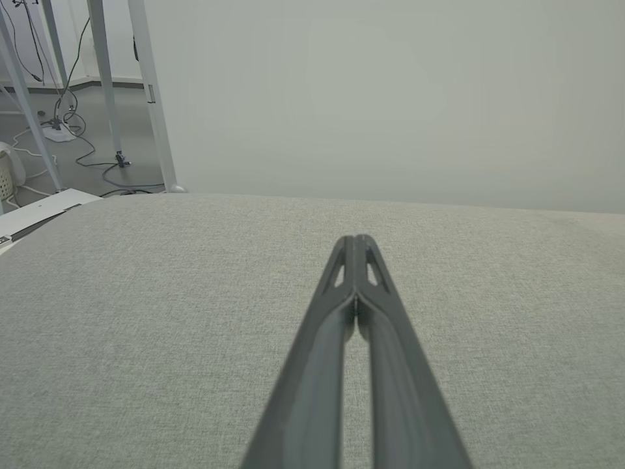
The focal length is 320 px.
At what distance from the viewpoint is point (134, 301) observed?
264 millimetres

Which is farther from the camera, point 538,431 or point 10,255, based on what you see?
point 10,255

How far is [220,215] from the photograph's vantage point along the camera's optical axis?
379mm

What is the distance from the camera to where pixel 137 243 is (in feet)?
1.084

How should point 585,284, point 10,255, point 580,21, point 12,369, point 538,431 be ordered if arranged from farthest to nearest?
point 580,21 → point 10,255 → point 585,284 → point 12,369 → point 538,431

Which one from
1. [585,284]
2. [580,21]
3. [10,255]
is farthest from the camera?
[580,21]

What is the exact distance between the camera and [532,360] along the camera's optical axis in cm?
21.8

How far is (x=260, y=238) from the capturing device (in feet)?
1.106

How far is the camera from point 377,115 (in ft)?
1.844

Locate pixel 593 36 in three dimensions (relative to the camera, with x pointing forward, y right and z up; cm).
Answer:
(45.1, 45.9, 32.5)

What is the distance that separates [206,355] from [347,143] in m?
0.474

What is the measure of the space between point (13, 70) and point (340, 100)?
1.008 m

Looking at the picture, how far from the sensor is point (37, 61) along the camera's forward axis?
184.5 cm

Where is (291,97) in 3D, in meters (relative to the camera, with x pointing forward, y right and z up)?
(0.561, -0.036, 0.244)

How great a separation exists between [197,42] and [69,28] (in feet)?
7.679

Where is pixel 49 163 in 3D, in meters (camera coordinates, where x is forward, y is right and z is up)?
(1.063, -0.841, 0.227)

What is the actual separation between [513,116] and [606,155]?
220mm

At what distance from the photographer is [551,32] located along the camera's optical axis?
458 mm

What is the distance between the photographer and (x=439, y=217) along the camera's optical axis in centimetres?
39.5

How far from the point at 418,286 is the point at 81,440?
9.88 inches

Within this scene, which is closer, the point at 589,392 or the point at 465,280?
the point at 589,392

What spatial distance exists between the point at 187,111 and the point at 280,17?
23.7 centimetres

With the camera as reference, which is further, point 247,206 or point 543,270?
point 247,206
